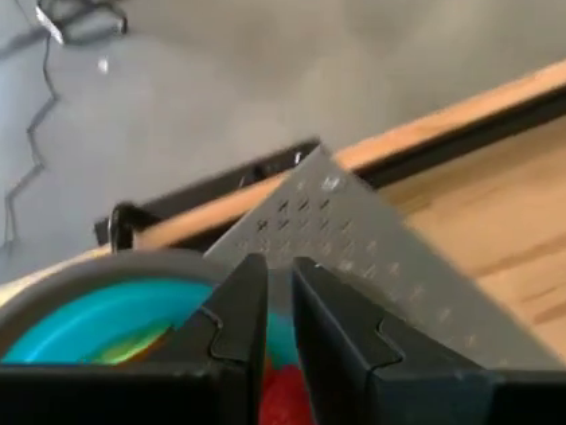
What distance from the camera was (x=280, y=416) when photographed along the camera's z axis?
16.6cm

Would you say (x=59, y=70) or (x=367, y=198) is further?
(x=59, y=70)

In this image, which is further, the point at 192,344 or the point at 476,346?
the point at 476,346

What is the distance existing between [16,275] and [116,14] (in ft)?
3.313

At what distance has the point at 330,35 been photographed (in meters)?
1.401

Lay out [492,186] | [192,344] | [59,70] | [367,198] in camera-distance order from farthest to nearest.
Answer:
[59,70] → [492,186] → [367,198] → [192,344]

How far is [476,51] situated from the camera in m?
1.319

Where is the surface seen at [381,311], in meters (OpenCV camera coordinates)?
(0.017, 0.017, 0.077)

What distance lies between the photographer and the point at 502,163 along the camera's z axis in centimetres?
37.4

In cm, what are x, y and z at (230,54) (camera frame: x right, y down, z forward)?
(-17.8, -52.9, 143.8)

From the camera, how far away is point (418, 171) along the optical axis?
38.2 cm

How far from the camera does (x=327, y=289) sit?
85 mm

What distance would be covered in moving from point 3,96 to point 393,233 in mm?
1801

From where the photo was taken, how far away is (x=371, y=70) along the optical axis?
134.7 centimetres

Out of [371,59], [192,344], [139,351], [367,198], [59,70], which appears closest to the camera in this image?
[192,344]

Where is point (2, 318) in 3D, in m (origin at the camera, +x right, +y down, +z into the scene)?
(-0.117, 0.044, 0.169)

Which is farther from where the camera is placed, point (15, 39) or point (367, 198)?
point (15, 39)

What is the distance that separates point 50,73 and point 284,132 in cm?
94.6

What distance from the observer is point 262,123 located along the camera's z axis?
4.438ft

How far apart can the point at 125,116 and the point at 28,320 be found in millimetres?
1389

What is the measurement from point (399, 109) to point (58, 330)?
4.090 ft

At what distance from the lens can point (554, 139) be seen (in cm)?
37.3

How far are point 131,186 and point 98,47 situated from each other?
1.936 feet
